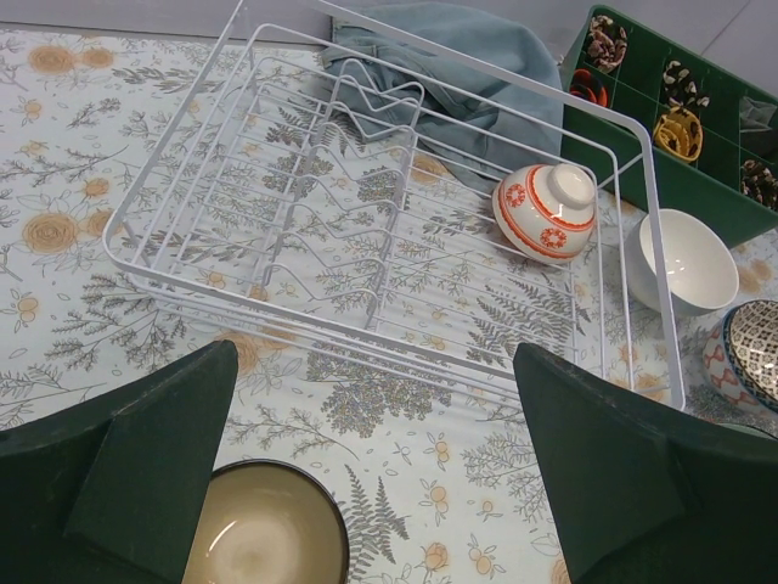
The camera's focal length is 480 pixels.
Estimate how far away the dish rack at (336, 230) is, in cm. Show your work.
Actual span: about 30.1 cm
Edge pixels: (354, 361), (447, 48)
Span in the image = sqrt((447 - 354)^2 + (361 - 48)^2) = 327 px
Depth = focal length * actual span / span in the image = 480 * 30.1 / 327 = 44.2 cm
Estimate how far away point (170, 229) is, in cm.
41.3
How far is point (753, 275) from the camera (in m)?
0.592
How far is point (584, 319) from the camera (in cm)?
49.2
